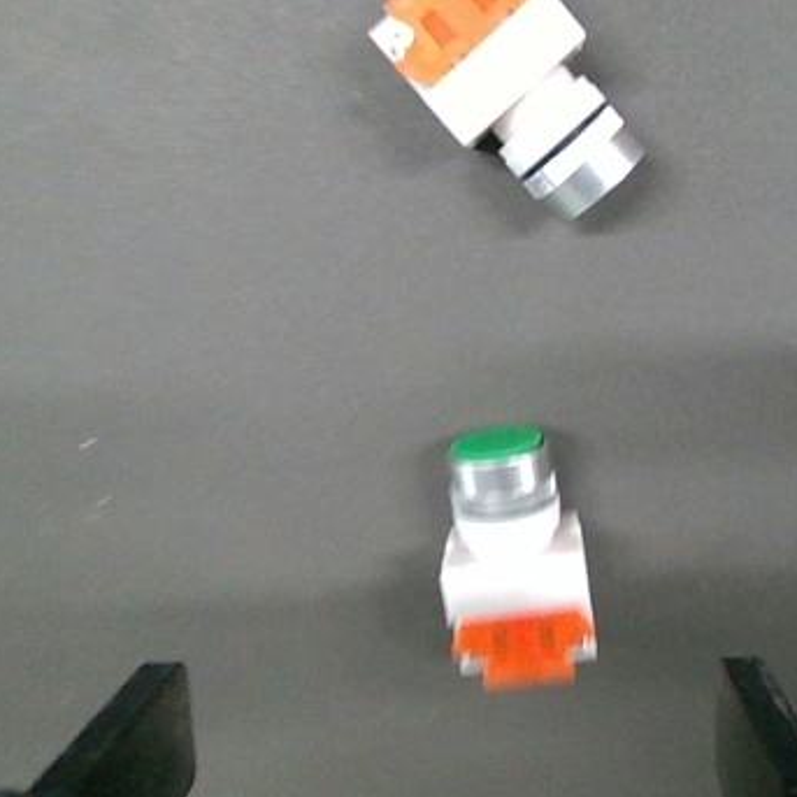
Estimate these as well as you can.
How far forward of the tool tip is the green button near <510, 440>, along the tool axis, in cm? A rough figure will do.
approximately 8 cm
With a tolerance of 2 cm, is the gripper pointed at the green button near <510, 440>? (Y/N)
N
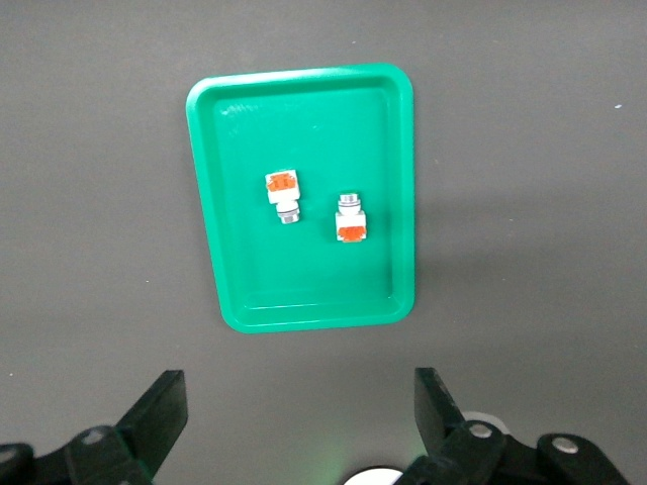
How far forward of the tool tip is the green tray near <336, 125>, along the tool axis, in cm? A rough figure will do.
approximately 34 cm
